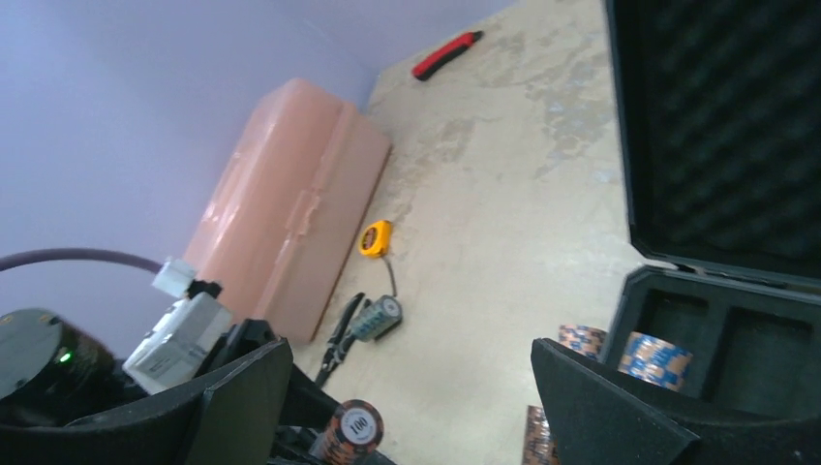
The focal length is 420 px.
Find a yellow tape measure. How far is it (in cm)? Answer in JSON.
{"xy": [375, 241], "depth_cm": 67.0}
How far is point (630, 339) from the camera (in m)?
0.29
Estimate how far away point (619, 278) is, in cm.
37.8
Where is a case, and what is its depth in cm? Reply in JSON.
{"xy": [278, 230], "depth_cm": 66.1}
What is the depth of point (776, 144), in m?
0.24
